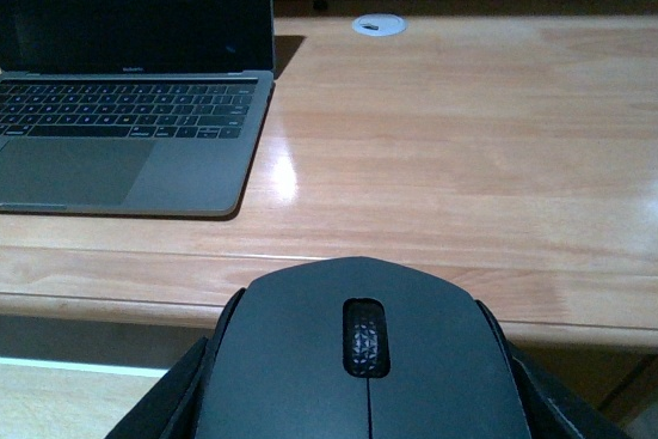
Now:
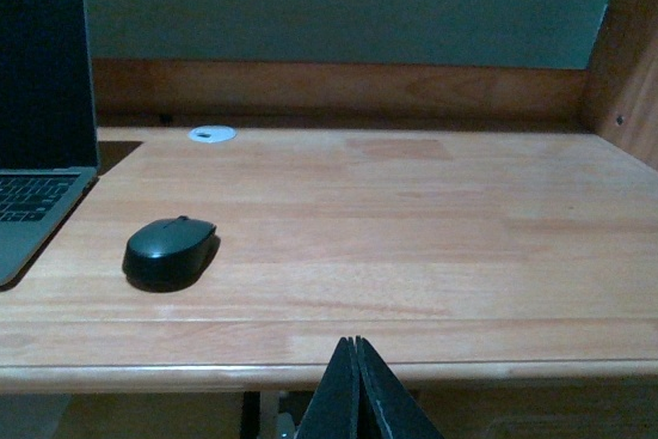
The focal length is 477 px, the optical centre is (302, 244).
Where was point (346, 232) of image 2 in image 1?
[582, 157]
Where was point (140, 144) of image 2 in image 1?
[303, 39]
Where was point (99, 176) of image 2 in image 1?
[275, 81]
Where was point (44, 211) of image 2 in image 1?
[238, 125]
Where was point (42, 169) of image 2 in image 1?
[214, 73]
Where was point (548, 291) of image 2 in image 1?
out of view
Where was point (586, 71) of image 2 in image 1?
out of view
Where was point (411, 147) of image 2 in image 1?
[627, 40]
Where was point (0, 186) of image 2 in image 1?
[180, 94]
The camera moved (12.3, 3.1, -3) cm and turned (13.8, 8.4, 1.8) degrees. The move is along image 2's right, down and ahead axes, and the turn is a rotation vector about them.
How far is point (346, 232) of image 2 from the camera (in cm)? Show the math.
Match in image 1: (582, 157)
Lens distortion: small
Corrected for the turn = (582, 157) rotated by (-13.8, -8.4, -1.8) degrees = (490, 268)
Parallax in x = 490 - 346 = 144 px
Pixels from centre = 490 - 302 = 188 px
Depth = (focal length * move right - pixels from centre * move ahead) / parallax = (477 * 12.3 - 188 * (-3)) / 144 = (5867.1 - (-564)) / 144 = 6431.1 / 144 = 44.7 cm
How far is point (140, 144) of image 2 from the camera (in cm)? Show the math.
Match in image 1: (303, 39)
Lens distortion: small
Corrected for the turn = (303, 39) rotated by (-13.8, -8.4, -1.8) degrees = (230, 164)
Parallax in x = 230 - 140 = 90 px
Pixels from centre = 230 - 302 = -72 px
Depth = (focal length * move right - pixels from centre * move ahead) / parallax = (477 * 12.3 - (-72) * (-3)) / 90 = (5867.1 - 216) / 90 = 5651.1 / 90 = 62.8 cm
